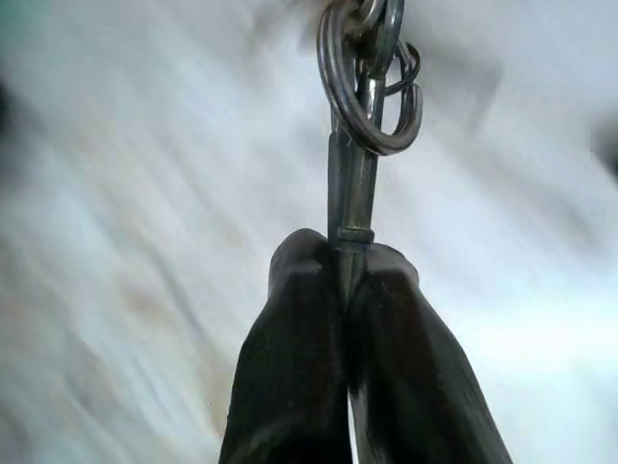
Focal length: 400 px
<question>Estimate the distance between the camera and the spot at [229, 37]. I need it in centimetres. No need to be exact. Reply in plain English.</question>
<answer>Measured from the camera, the spot at [229, 37] is 87 cm away.</answer>
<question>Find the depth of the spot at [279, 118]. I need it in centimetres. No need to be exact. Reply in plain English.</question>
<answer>The camera sees the spot at [279, 118] at a depth of 84 cm.</answer>
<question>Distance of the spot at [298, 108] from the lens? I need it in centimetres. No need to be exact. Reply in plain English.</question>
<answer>From where the picture was taken, the spot at [298, 108] is about 81 cm away.</answer>
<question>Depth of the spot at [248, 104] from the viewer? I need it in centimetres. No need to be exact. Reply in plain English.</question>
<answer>The estimated depth of the spot at [248, 104] from the camera is 87 cm.</answer>
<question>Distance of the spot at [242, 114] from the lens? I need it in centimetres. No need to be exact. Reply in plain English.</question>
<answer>The spot at [242, 114] is at a depth of 89 cm.</answer>
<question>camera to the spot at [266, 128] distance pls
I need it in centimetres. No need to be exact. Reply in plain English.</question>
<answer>The camera is separated from the spot at [266, 128] by 86 cm.</answer>
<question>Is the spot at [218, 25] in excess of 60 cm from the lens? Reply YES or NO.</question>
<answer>YES</answer>
